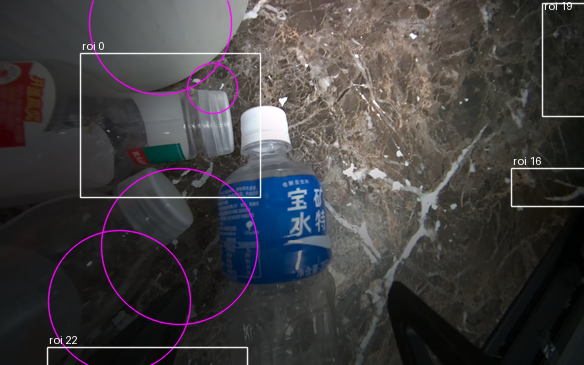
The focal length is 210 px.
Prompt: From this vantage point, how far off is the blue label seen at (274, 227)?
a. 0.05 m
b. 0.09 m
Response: b

